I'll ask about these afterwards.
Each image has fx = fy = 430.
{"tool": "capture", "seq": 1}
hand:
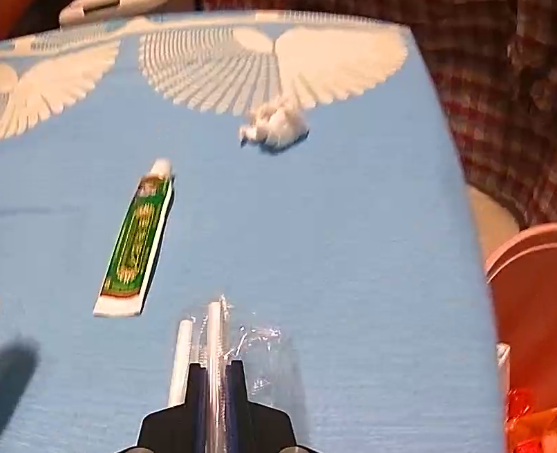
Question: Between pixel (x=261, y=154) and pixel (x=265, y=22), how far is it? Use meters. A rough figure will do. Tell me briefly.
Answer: Pixel (x=265, y=22) and pixel (x=261, y=154) sit about 0.22 metres from each other.

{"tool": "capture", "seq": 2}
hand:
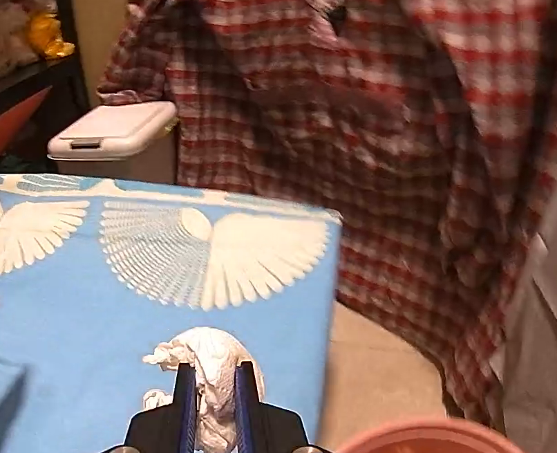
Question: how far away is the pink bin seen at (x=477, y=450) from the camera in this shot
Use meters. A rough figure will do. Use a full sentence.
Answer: From where the picture was taken, the pink bin seen at (x=477, y=450) is about 0.32 metres away.

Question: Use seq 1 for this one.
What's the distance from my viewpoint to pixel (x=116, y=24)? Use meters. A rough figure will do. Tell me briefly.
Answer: The z-distance from the camera to pixel (x=116, y=24) is 0.43 metres.

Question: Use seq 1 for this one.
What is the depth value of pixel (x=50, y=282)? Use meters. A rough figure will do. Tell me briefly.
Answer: Measured from the camera, pixel (x=50, y=282) is 0.22 metres away.

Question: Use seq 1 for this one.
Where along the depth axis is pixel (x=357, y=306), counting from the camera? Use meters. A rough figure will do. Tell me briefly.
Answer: Looking through the camera, pixel (x=357, y=306) is about 0.19 metres away.

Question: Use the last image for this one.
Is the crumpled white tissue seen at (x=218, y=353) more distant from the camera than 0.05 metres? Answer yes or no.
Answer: yes

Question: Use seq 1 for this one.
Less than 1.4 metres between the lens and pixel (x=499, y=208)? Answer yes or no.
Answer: yes

